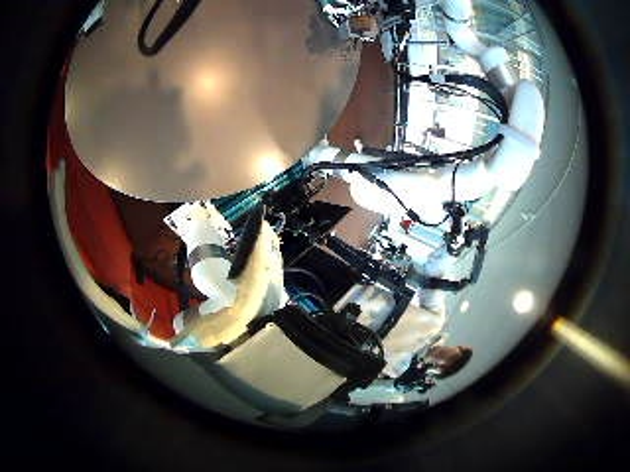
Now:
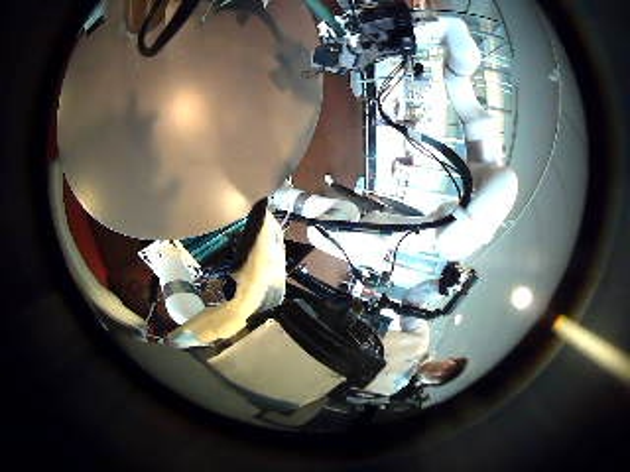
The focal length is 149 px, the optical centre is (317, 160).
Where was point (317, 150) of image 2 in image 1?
[347, 115]
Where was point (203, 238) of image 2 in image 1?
[236, 198]
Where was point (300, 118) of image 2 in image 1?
[338, 72]
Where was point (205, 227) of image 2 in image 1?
[240, 184]
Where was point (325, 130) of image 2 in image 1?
[355, 95]
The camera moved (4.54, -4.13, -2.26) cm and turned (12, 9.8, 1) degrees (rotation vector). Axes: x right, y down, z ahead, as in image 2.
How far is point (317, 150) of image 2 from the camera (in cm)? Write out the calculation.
In image 1: (347, 115)
Lens distortion: small
Without the rotation = (347, 115) rotated by (-12, -9.8, -1) degrees = (320, 148)
Disparity in x = 320 - 317 = 3 px, too small to triangulate
Estimated depth ≈ 191.8 cm
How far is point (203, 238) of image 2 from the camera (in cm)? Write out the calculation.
In image 1: (236, 198)
Lens distortion: too large to triangulate
Estimated depth ≈ 34.0 cm
